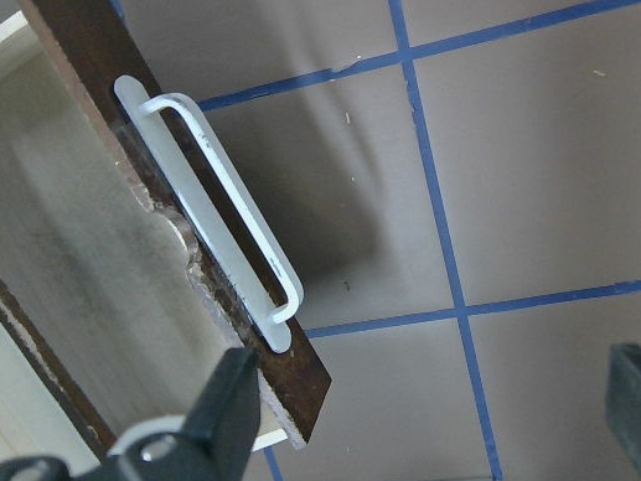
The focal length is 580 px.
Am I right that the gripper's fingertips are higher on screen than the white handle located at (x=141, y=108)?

no

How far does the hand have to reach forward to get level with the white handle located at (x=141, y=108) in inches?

8.3

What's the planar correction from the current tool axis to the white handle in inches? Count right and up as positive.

-6.6, 2.4

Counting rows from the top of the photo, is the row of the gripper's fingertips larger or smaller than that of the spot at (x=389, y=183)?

larger

